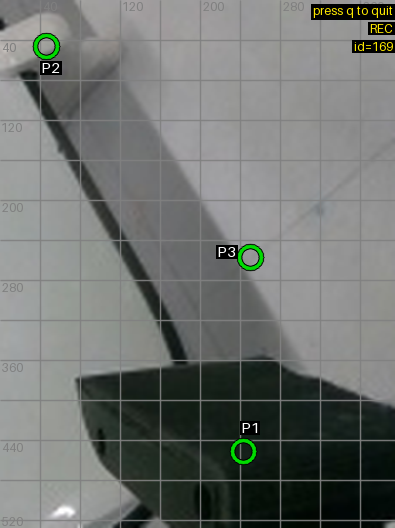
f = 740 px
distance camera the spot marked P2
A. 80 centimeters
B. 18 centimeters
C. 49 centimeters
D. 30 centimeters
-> B. 18 centimeters
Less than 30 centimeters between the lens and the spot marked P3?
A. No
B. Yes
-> B. Yes
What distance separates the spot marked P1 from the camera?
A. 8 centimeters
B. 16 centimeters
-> A. 8 centimeters
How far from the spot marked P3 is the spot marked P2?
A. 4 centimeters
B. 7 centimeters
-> B. 7 centimeters
